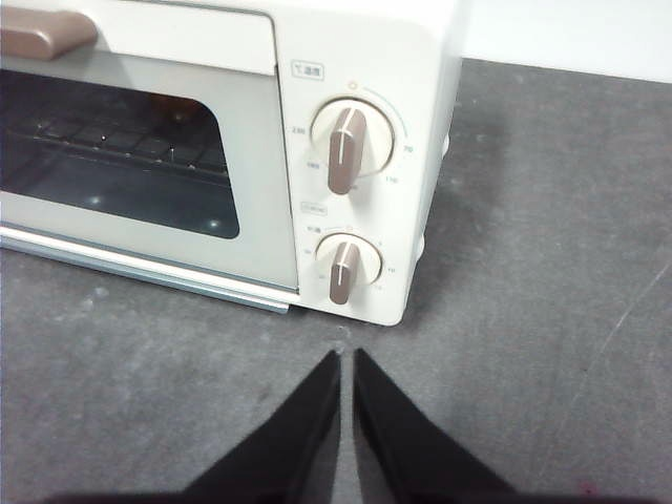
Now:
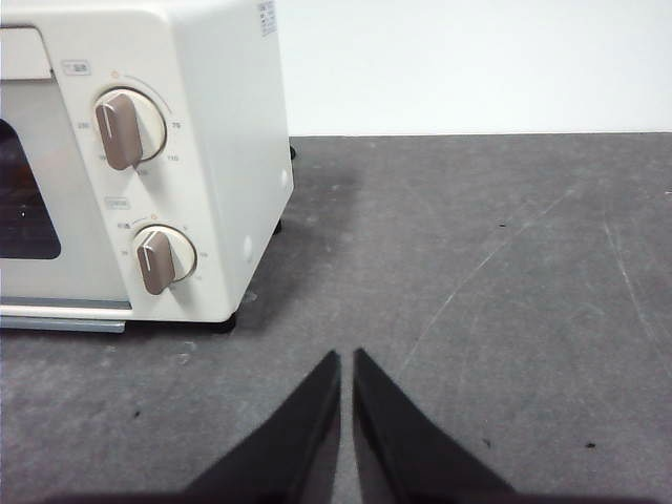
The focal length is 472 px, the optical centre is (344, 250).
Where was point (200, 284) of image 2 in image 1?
[378, 292]
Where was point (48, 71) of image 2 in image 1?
[272, 67]
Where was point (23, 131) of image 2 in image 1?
[225, 119]
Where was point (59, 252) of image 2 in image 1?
[236, 234]
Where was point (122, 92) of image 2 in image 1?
[356, 107]
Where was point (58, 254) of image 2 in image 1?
[235, 236]
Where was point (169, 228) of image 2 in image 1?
[362, 240]
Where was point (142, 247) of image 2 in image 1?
[338, 264]
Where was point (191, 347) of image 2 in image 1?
[346, 333]
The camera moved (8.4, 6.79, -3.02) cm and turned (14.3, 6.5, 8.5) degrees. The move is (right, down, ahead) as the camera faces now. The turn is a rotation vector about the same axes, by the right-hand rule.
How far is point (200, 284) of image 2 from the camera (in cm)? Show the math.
In image 1: (378, 292)
Lens distortion: small
Corrected for the turn = (378, 292) rotated by (-14.3, -6.5, -8.5) degrees = (340, 414)
Disparity in x = 340 - 200 = 140 px
Pixels from centre = 340 - 344 = -4 px
Depth = (focal length · move right - pixels from centre · move ahead) / disparity = (472 · 8.4 - (-4) · (-3.02)) / 140 = (3964.8 - 12.08) / 140 = 3952.72 / 140 = 28.2 cm
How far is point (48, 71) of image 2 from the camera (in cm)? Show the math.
In image 1: (272, 67)
Lens distortion: small
Corrected for the turn = (272, 67) rotated by (-14.3, -6.5, -8.5) degrees = (205, 206)
Disparity in x = 205 - 48 = 157 px
Pixels from centre = 205 - 344 = -139 px
Depth = (focal length · move right - pixels from centre · move ahead) / disparity = (472 · 8.4 - (-139) · (-3.02)) / 157 = (3964.8 - 419.78) / 157 = 3545.02 / 157 = 22.6 cm
